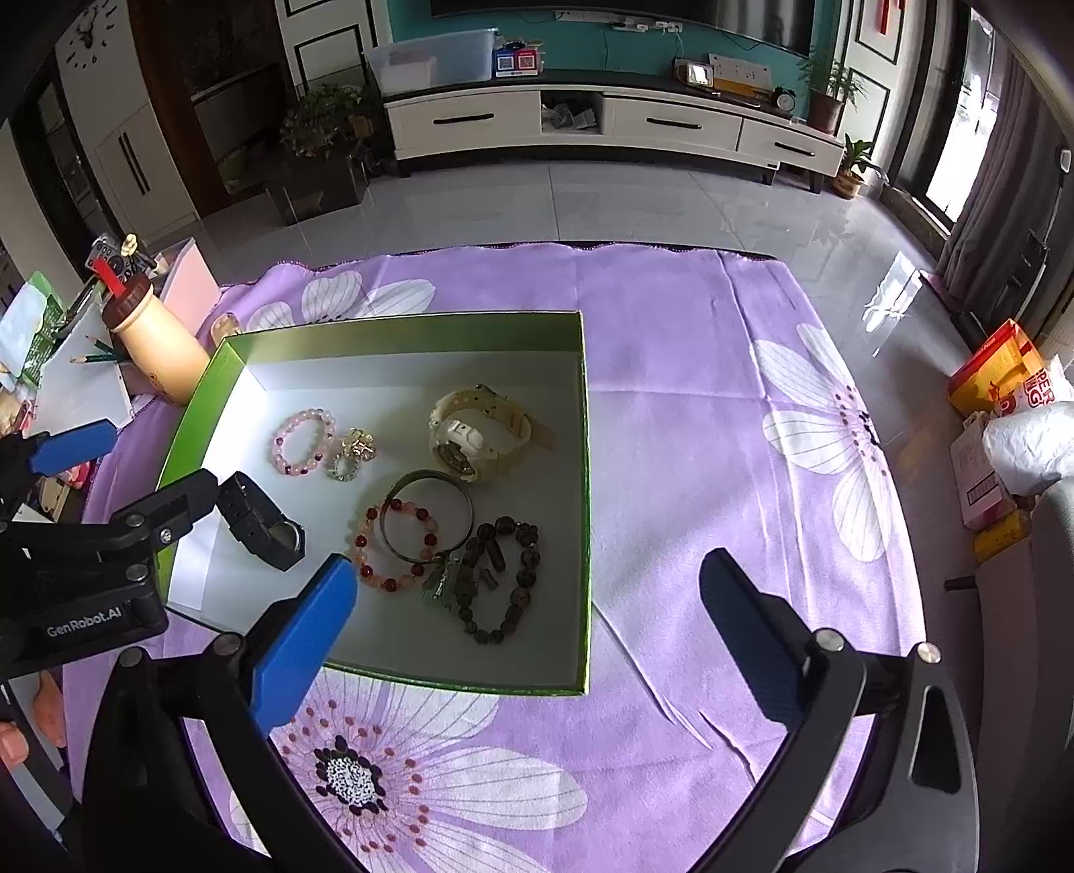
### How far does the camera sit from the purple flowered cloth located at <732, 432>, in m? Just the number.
0.278

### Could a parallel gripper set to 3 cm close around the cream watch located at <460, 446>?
nope

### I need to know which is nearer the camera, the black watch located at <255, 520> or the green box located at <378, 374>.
black watch

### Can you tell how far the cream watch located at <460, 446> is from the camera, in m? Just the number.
0.235

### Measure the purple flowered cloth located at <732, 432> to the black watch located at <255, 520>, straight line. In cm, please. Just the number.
32.1

